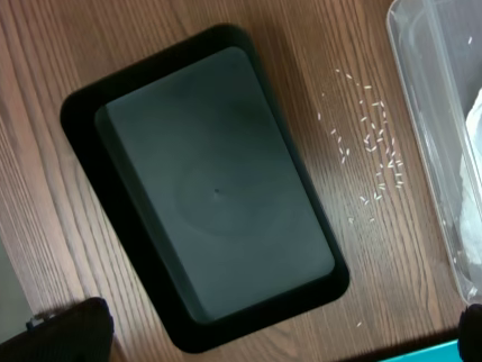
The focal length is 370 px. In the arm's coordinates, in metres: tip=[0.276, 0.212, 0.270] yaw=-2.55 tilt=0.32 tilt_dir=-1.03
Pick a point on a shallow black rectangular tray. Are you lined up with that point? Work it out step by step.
Shallow black rectangular tray: at (198, 334)
Where the gripper would land: (282, 186)
Gap right in the image ≈ -0.088 m
Gap up in the image ≈ -0.158 m
Image right, in the arm's axes = (cos(yaw), sin(yaw)) = (cos(-2.55), sin(-2.55)) = (-0.830, -0.558)
Image up, in the arm's axes = (-sin(yaw), cos(yaw)) = (0.558, -0.830)
Move = gap right × image right + gap up × image up = -0.088 × (-0.830, -0.558) + (-0.158) × (0.558, -0.830) = (-0.015, 0.180) m
New position = tip + move = (0.276, 0.212) + (-0.015, 0.180) = (0.261, 0.392) m
Length of the move = √((-0.015)² + 0.180²) = 0.181 m
Lined up (within 0.02 m)? 0.181 ≥ 0.02, so no
